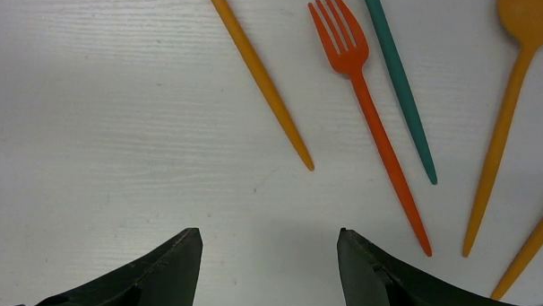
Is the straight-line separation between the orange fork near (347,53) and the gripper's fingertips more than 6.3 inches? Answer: no
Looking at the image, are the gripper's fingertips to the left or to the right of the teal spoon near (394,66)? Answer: left
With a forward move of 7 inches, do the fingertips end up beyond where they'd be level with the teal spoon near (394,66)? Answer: yes
